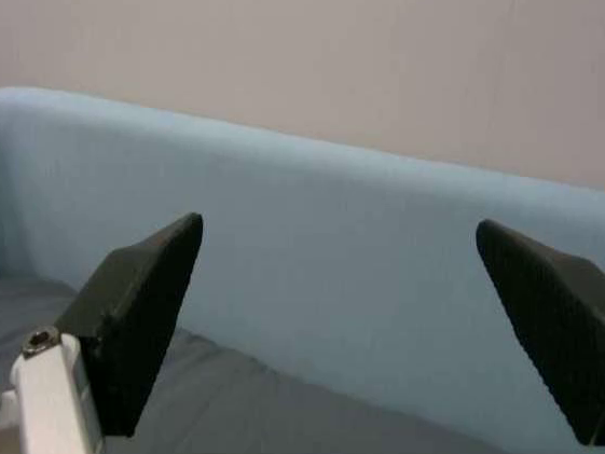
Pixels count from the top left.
[request] How far away does pixel (214, 353) sit from the point where this was shot? Report lengths in millimeters.
[reply] It's 711 millimeters away.
[request] Pixel (467, 318) vs pixel (181, 166): is the first one nearer the camera?
[reply] Yes
[request] Looking at this photo, is pixel (177, 383) farther from the camera than pixel (458, 129)?
[reply] No
[request] How much is the distance from pixel (181, 166) to pixel (214, 353)? Report lengths in millimeters.
[reply] Around 304 millimeters, point to point.
[request] Give the depth of pixel (278, 177) relative to the camera. Report lengths in millimeters.
[reply] About 701 millimeters.
[request] For the log: distance between pixel (458, 129) and pixel (278, 177)? Report lengths in millimeters.
[reply] Approximately 374 millimeters.
